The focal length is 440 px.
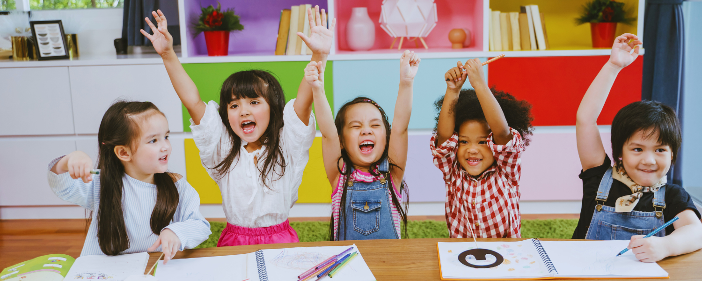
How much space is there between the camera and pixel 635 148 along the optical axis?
46.7 inches

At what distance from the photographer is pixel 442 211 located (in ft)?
8.41

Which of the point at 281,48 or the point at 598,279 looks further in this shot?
the point at 281,48

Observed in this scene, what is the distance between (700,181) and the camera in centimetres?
267

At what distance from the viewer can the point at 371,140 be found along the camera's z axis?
4.55ft

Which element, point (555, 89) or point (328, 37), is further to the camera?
point (555, 89)

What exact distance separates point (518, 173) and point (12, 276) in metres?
1.30

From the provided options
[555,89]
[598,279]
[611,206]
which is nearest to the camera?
[598,279]

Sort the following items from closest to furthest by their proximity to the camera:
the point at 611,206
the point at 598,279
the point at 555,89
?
the point at 598,279
the point at 611,206
the point at 555,89

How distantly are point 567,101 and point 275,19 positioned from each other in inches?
68.9

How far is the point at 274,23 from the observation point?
9.05 feet

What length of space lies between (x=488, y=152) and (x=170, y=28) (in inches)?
84.3

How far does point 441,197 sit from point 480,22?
3.21ft

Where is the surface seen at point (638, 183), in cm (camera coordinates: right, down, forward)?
(77, 12, 119)

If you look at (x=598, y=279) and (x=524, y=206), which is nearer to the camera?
(x=598, y=279)

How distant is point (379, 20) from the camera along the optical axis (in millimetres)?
2539

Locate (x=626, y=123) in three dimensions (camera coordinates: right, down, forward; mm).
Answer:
(747, -45, 1202)

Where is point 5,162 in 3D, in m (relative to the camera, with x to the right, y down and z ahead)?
(-1.96, 0.12, 2.52)

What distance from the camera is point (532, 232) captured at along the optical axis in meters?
2.25

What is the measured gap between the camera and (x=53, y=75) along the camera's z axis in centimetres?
242

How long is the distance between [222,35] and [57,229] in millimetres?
1418

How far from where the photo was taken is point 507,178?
1.38m

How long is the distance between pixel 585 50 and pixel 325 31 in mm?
1617
